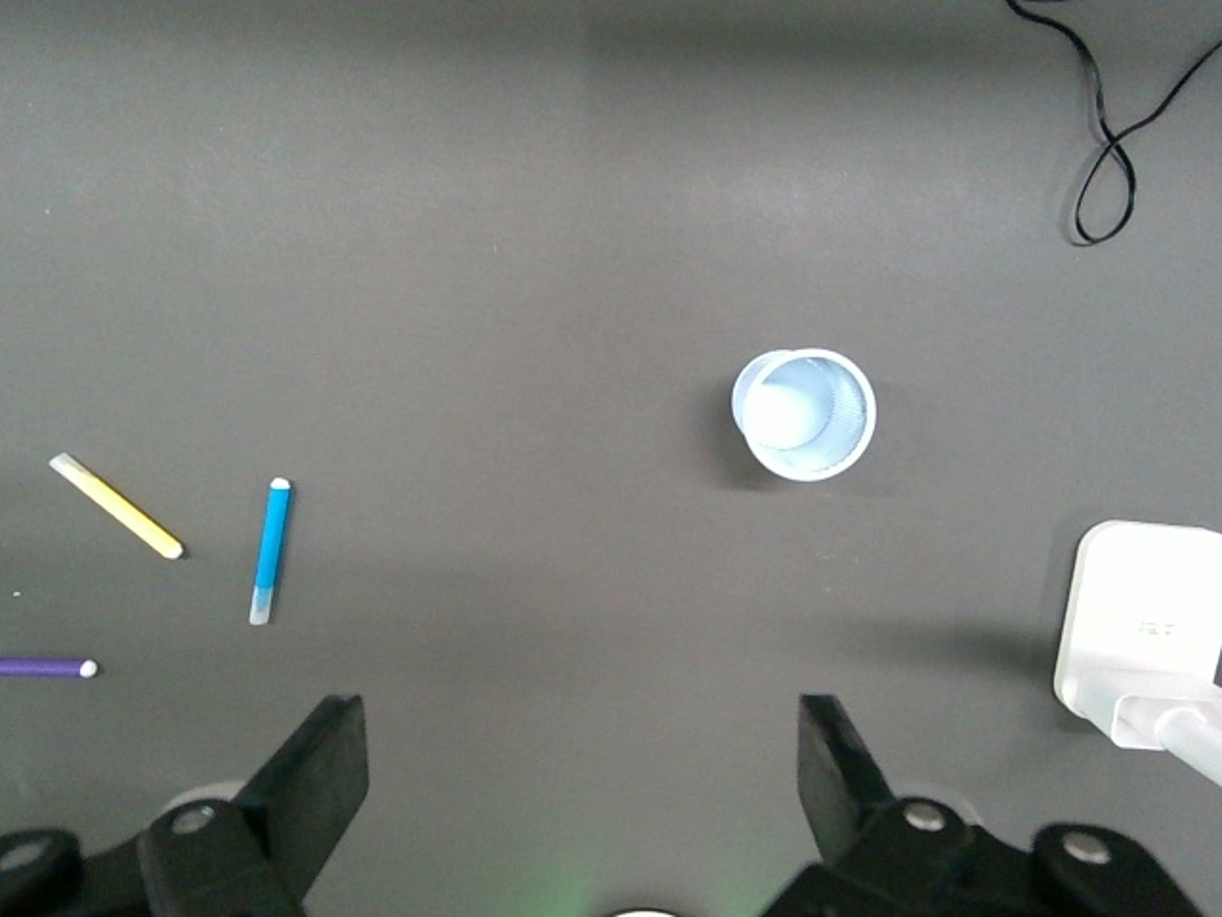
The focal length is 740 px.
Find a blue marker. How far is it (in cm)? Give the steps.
Position in the image: (277, 497)
Opposite edges: (258, 623), (282, 477)
Size in the image = sqrt((282 - 258)^2 + (623 - 477)^2) = 148 px
Actual size ≈ 13.6 cm
Depth = focal length * actual size / size in the image = 740 * 13.6 / 148 = 68.0 cm
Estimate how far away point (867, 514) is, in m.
0.606
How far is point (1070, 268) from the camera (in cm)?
56.4
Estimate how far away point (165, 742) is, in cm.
68.7
